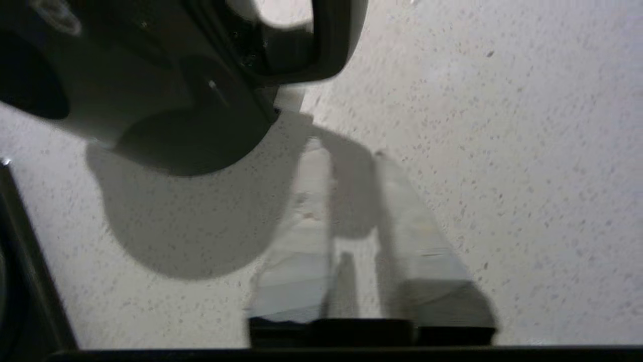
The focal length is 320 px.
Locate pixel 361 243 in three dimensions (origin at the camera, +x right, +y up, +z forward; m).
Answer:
(0.026, -0.040, 0.211)

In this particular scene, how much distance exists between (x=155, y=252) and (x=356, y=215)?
139 millimetres

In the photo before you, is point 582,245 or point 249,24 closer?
point 249,24

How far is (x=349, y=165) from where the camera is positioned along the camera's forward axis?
221 millimetres

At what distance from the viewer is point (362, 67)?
23.3 centimetres

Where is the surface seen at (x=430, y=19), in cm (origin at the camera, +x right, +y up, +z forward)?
(7.9, 12.0, 23.6)

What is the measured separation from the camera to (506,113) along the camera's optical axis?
21.9 centimetres

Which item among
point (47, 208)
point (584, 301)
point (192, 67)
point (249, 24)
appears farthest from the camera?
point (47, 208)

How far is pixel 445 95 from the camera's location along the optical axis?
225 millimetres

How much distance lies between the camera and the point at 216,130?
0.168 m

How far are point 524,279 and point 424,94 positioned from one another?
13.6 centimetres

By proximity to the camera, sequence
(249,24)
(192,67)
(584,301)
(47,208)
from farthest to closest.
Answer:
1. (47,208)
2. (584,301)
3. (249,24)
4. (192,67)

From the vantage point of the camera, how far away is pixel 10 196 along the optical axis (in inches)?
8.98

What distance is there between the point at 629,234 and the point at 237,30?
25.6cm

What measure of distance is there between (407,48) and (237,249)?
0.186 meters

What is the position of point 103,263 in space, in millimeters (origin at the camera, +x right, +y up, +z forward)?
(-151, -56, 221)

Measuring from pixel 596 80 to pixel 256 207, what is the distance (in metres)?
0.249

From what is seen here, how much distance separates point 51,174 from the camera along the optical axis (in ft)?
0.772

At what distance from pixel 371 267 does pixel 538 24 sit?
0.690 feet

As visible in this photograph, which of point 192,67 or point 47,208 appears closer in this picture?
point 192,67

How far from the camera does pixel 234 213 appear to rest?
0.221m

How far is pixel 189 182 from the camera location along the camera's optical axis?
0.746 ft
